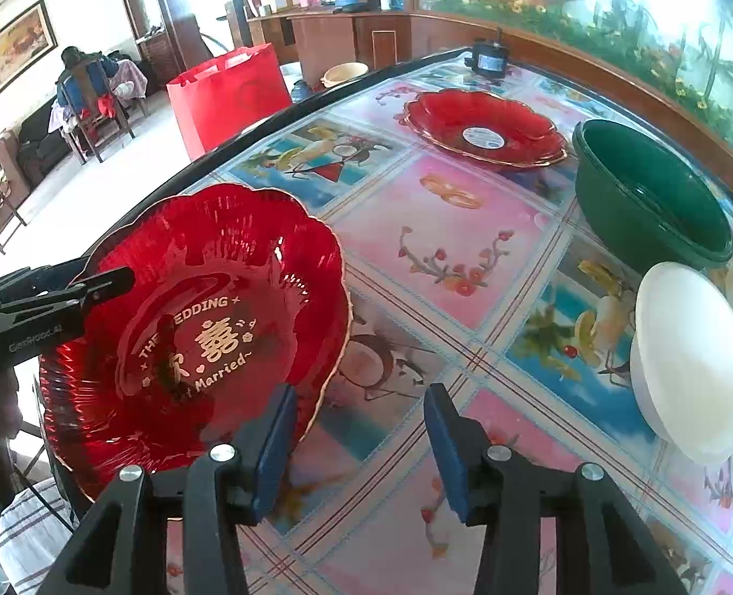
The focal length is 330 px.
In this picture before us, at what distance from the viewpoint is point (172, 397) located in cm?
16.2

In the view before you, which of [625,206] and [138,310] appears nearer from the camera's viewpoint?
[625,206]

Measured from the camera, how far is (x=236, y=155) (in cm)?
30.1

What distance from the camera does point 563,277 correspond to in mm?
195

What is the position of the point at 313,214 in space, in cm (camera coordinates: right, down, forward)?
(-4.0, -6.3, 23.9)

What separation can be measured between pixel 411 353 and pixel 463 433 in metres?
0.09

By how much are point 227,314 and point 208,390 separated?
50 millimetres

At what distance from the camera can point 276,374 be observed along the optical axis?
0.17 metres

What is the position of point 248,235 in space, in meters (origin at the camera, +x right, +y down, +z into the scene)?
(-0.075, -0.040, 0.197)

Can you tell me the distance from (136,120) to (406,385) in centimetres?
386.4

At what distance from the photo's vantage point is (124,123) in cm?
205.9

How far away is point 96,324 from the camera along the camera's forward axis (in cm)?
16.6

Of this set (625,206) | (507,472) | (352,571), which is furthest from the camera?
(625,206)

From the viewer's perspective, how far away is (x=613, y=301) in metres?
0.18

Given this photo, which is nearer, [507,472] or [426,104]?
[507,472]

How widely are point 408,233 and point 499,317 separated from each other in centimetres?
8.4

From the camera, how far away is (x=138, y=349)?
0.582 feet
